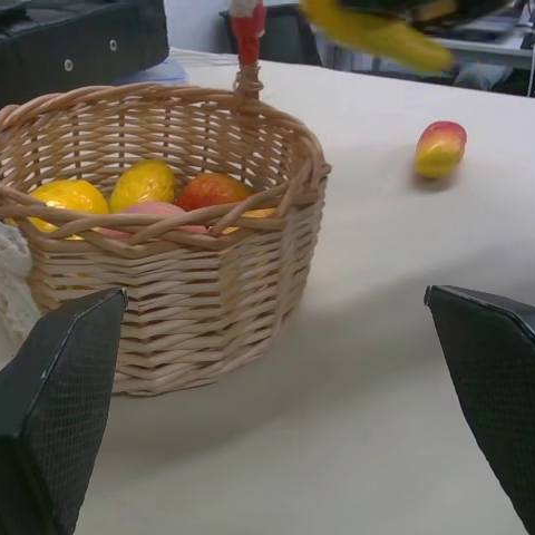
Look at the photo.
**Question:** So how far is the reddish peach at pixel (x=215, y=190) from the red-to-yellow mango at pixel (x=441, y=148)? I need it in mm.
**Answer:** The distance is about 250 millimeters.

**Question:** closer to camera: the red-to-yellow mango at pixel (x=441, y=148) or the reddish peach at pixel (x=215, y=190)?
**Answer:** The reddish peach sits closer.

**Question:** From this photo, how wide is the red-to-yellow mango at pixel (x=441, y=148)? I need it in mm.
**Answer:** Close to 44 millimeters.

